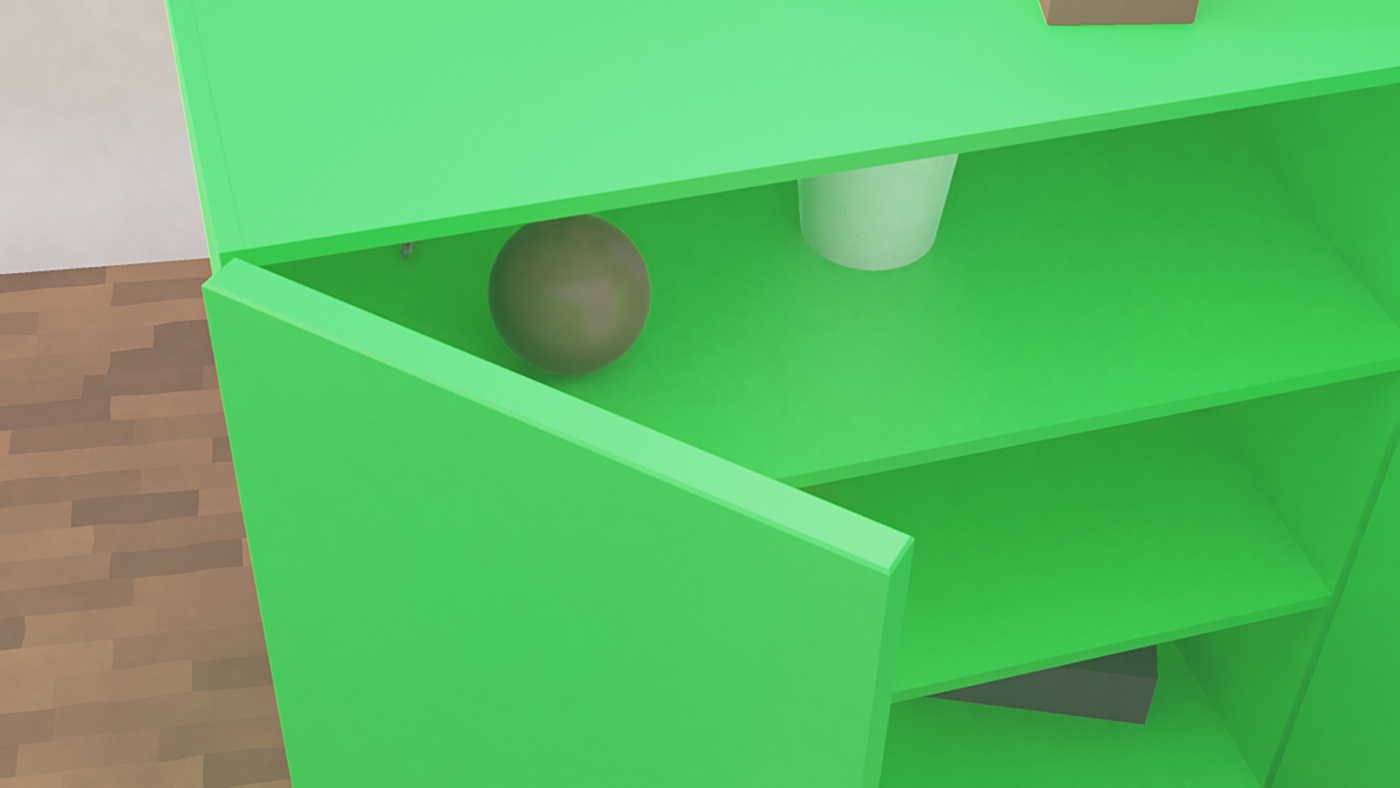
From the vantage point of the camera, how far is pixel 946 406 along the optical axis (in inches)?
28.19

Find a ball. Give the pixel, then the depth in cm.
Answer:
(569,294), 68.3 cm

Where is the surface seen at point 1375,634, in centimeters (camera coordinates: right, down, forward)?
(26.7, 9.5, 81.0)

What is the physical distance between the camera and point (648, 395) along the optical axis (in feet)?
2.35

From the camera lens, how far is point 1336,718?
85.2cm

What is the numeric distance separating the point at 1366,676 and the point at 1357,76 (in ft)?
0.94

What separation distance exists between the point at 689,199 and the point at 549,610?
274 mm

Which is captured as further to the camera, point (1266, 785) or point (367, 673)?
point (1266, 785)

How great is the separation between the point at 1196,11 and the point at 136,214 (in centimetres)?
80.6

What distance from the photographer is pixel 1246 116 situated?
2.730ft

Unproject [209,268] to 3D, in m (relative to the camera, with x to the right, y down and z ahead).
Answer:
(-0.282, -0.072, 1.178)

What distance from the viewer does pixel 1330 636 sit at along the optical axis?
0.85 meters

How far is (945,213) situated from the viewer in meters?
0.80

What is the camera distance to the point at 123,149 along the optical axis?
48.93 inches

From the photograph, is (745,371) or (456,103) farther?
(745,371)

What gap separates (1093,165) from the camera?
0.82 metres

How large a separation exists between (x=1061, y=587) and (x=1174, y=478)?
8.5cm

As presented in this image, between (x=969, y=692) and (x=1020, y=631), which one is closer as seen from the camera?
(x=1020, y=631)
